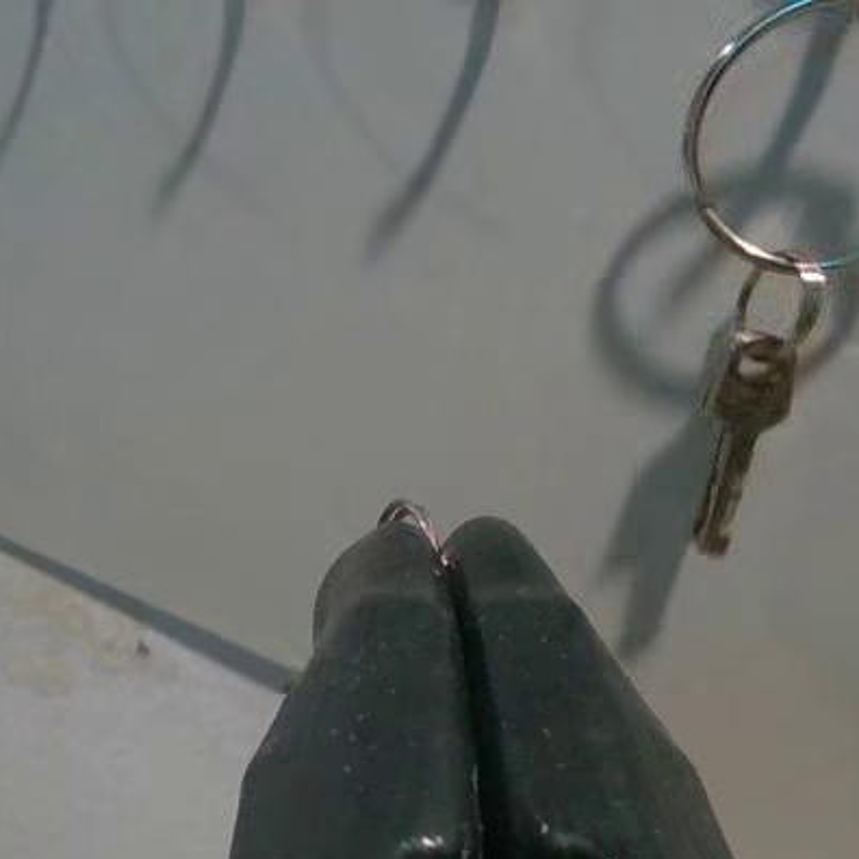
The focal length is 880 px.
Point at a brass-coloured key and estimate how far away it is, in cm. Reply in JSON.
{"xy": [747, 400], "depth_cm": 15.2}
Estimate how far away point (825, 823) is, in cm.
17.2
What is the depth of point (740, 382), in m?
0.152
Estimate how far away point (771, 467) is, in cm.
16.0
